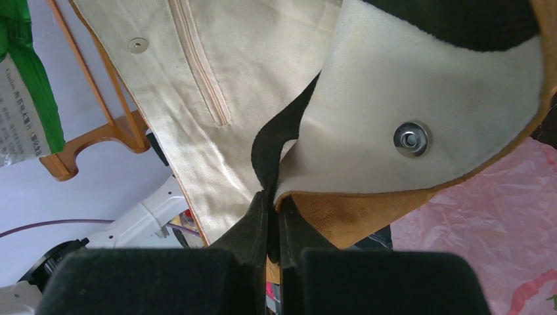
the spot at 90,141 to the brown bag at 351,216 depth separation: 46.6 centimeters.
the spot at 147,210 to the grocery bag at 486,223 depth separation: 31.2 centimeters.
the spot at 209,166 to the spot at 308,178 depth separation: 12.2 centimeters.
